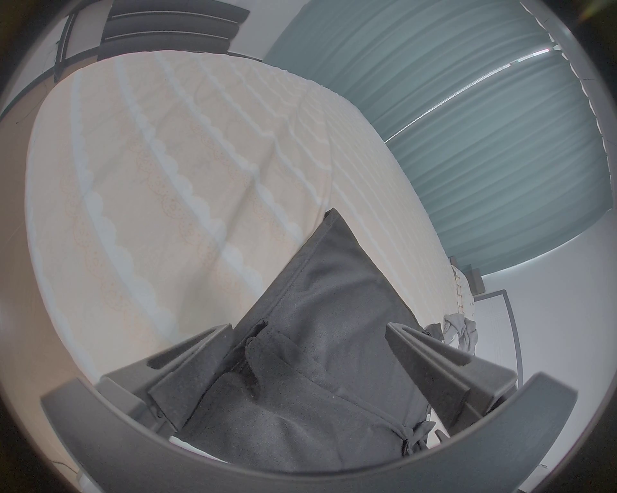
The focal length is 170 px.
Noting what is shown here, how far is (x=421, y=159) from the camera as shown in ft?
3.687

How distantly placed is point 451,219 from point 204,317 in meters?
1.820

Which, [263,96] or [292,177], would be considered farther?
[263,96]

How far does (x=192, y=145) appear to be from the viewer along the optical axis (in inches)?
5.72

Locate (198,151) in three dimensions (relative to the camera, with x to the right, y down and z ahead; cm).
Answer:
(-12.1, -10.5, 14.7)

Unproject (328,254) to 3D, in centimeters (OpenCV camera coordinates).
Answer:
(2.6, 0.8, 20.8)

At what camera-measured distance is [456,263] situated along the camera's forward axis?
1378 millimetres

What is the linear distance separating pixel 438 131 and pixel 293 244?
157.5cm

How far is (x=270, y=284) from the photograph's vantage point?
158 mm

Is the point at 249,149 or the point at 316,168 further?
the point at 316,168

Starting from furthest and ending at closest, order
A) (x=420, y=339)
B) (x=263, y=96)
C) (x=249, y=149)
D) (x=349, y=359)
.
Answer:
(x=263, y=96)
(x=249, y=149)
(x=349, y=359)
(x=420, y=339)

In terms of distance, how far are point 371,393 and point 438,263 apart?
0.833m

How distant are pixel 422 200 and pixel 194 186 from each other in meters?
1.670

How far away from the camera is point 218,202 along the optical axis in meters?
0.147

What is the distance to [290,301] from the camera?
156 millimetres

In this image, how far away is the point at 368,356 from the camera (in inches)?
7.67

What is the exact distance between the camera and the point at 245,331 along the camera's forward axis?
0.124 m

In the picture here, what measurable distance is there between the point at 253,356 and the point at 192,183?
0.539 ft

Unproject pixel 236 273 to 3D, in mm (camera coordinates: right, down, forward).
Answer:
(-63, 23, 140)

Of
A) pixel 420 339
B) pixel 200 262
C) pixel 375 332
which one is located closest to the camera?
pixel 420 339

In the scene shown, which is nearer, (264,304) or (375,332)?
(264,304)

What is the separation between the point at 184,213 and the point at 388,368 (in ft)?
1.108

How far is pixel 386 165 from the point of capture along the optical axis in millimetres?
668
